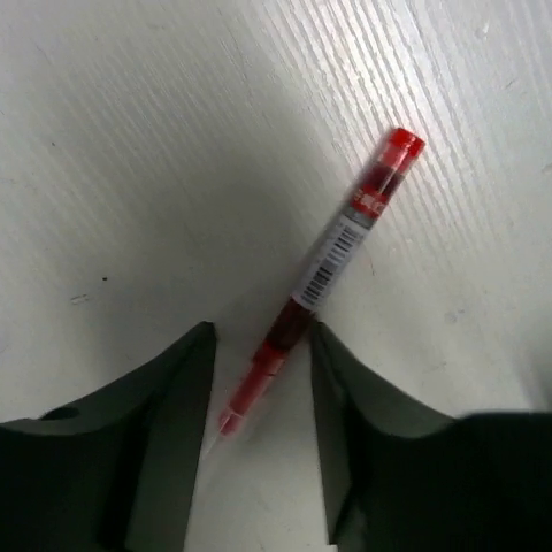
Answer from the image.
**What is the true length of the red pen, not its size in pixels?
A: 41 mm
B: 70 mm
C: 119 mm
D: 203 mm**
C

**i need the depth for the red pen
A: 82 mm
B: 127 mm**
B

